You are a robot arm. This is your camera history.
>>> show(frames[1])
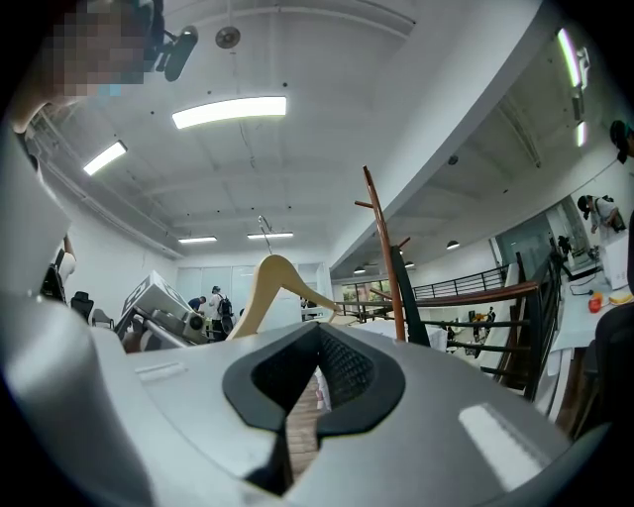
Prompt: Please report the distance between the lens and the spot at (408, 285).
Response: approx. 0.46 meters

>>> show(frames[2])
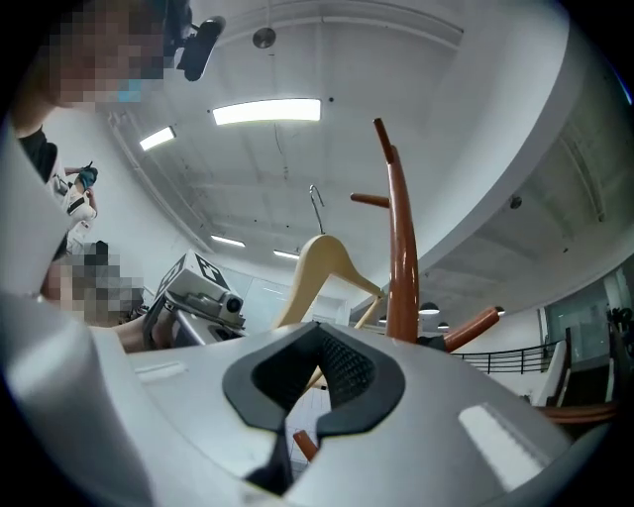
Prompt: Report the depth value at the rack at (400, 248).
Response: approx. 0.16 meters

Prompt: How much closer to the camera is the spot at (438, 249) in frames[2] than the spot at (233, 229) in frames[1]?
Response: 3.55 meters

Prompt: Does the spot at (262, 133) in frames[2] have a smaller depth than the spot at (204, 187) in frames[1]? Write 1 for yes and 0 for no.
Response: 1

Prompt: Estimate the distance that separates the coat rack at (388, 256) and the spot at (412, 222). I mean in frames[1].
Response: approx. 5.66 meters

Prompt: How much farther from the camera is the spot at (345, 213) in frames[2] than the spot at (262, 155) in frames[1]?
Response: 0.80 meters

